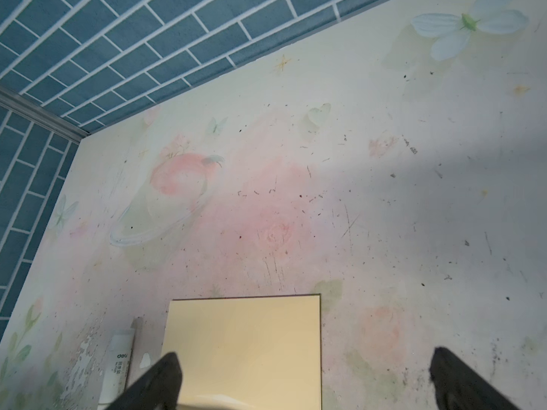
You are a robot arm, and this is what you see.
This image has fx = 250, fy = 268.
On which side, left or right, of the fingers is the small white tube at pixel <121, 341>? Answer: left
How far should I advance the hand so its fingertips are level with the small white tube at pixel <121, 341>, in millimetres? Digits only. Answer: 180
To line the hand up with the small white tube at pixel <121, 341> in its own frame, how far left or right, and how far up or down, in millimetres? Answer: 244 to the left and 209 down
